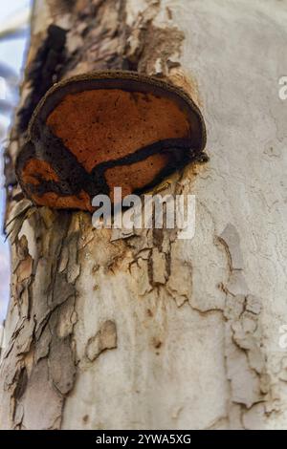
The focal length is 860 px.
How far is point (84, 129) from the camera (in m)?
0.942
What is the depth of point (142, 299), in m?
0.886
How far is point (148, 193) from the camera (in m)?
0.973
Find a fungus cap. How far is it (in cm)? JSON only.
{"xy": [106, 138], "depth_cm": 94.7}
